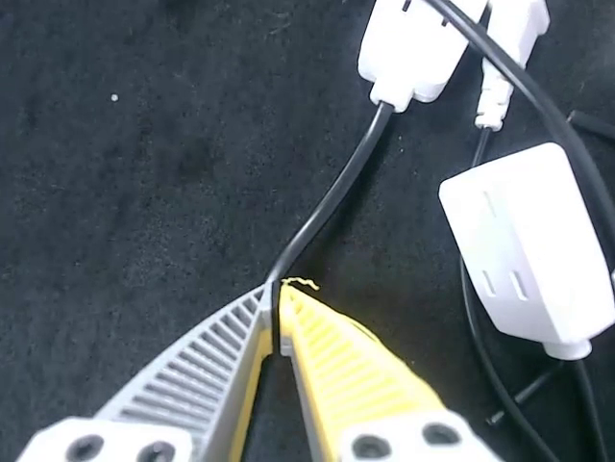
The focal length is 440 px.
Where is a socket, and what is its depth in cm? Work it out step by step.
Location: (529, 245)
Endpoints: (496, 159), (571, 359)
Apparent size = sqrt((571 - 496)^2 + (359 - 159)^2) = 214 px
Actual size: about 5.2 cm
Distance from the camera = focal length * actual size / apparent size = 440 * 5.2 / 214 = 10.7 cm
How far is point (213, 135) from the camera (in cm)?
14.5
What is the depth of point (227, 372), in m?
0.092
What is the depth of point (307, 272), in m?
0.140
